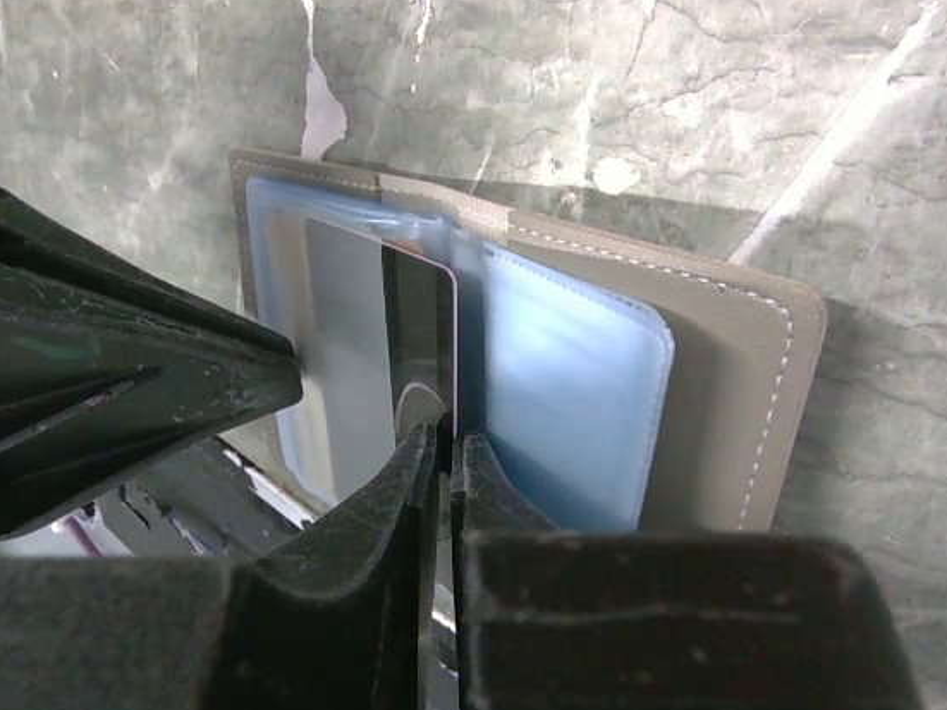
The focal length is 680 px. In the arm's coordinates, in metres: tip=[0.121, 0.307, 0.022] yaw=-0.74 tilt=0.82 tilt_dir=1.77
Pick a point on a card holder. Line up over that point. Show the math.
Card holder: pixel (748, 329)
Spot straight below the gripper: (498, 415)
Gap right in the image ≈ 0.053 m
Gap up in the image ≈ 0.038 m
Image right, in the arm's axes = (cos(yaw), sin(yaw)) = (cos(-0.74), sin(-0.74)) = (0.738, -0.674)
Image up, in the arm's axes = (-sin(yaw), cos(yaw)) = (0.674, 0.738)
Move = gap right × image right + gap up × image up = 0.053 × (0.738, -0.674) + 0.038 × (0.674, 0.738) = (0.065, -0.008) m
Goal = tip + move = (0.121, 0.307) + (0.065, -0.008) = (0.186, 0.299) m
Distance to move = √(0.065² + (-0.008)²) = 0.065 m
Already lined up (within 0.02 m)? 0.065 ≥ 0.02, so no
